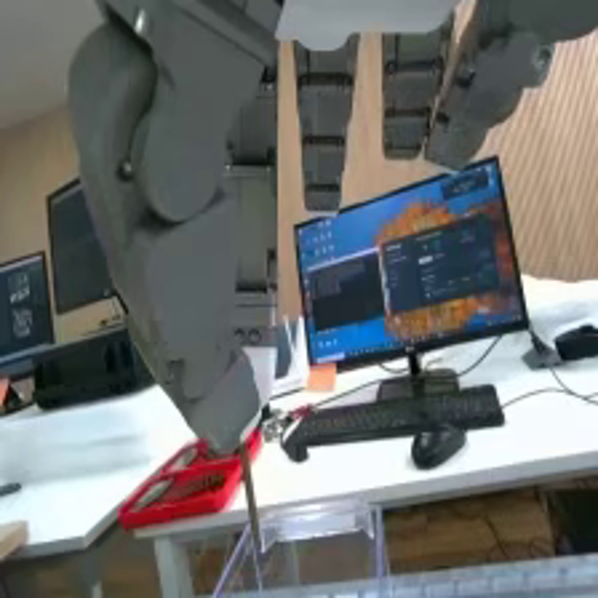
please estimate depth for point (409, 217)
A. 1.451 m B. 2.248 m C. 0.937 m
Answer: C
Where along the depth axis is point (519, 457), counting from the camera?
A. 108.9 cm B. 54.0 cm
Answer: B
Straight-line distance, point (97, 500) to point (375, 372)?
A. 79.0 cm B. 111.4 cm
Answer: A
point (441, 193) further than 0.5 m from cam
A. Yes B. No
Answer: A
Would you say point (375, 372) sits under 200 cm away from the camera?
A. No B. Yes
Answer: B
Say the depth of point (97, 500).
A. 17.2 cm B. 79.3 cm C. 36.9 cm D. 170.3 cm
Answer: B
